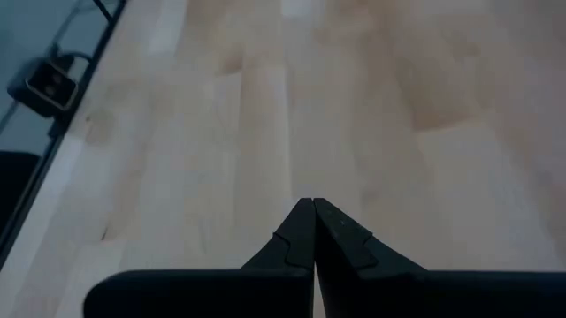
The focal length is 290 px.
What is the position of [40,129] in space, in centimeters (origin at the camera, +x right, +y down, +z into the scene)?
(-28.1, -3.7, 32.4)

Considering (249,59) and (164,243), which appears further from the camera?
(249,59)

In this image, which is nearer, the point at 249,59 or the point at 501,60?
the point at 501,60

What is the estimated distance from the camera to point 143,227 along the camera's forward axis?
21.5 cm

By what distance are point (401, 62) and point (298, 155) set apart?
0.373ft

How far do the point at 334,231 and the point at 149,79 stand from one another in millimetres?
312

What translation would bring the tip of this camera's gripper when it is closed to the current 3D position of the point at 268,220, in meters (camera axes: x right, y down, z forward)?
(-0.022, 0.021, 0.081)

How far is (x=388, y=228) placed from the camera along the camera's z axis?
0.17 metres

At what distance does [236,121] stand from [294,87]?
58 millimetres

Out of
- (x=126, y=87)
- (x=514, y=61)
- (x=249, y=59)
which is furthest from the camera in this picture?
(x=126, y=87)

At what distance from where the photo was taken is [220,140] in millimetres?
239

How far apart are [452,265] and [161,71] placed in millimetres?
322

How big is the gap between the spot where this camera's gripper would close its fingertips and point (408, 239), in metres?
0.08

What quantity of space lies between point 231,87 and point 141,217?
139mm

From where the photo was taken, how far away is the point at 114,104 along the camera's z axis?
31.1 centimetres

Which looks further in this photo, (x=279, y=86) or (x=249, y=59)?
(x=249, y=59)

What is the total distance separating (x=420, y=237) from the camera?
159 millimetres

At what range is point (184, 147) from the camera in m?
0.25

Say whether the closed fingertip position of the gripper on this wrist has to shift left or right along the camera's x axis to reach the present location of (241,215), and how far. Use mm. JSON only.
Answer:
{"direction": "left", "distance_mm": 41}

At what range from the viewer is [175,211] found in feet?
0.70

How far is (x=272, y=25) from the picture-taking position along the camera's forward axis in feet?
1.00

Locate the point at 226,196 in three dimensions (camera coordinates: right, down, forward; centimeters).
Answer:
(-4.3, 2.6, 20.9)

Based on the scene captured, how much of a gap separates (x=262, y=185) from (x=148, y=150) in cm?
12.3

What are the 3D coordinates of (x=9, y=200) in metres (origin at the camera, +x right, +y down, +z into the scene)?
(-0.270, 0.038, 0.276)

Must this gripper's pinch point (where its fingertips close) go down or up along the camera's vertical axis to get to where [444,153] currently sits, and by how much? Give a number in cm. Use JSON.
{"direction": "up", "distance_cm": 2.4}

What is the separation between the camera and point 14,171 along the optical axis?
0.30m

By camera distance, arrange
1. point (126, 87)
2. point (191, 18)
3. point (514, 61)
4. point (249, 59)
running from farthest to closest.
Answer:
point (191, 18)
point (126, 87)
point (249, 59)
point (514, 61)
